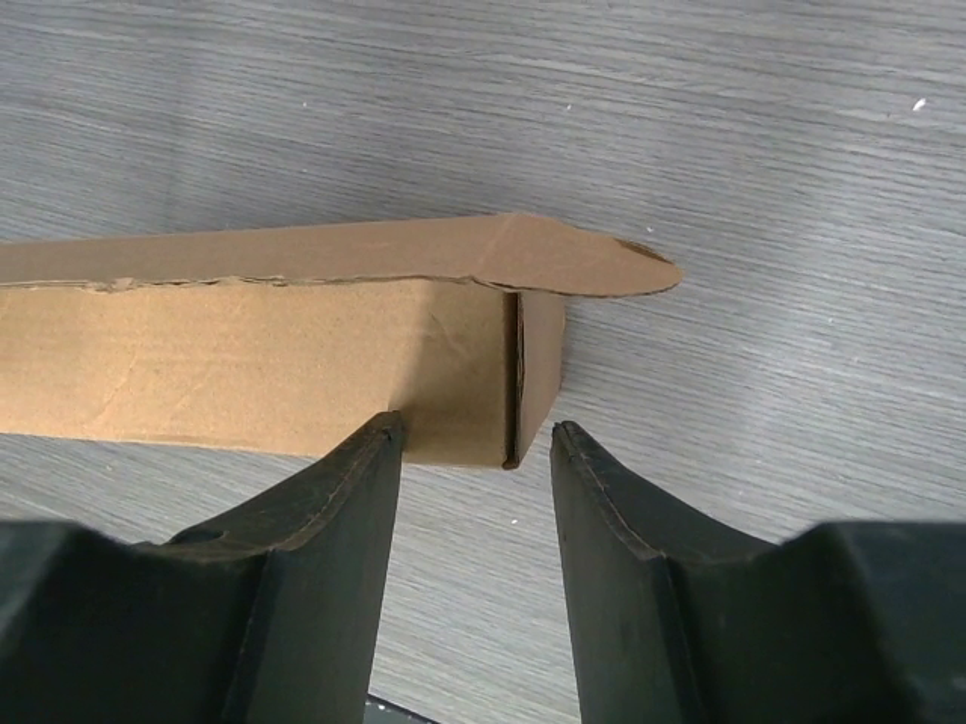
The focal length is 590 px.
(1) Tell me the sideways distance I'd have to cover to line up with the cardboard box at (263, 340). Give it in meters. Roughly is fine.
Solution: Left by 0.05m.
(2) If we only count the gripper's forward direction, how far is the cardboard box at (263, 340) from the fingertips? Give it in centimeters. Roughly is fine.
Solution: 2cm.
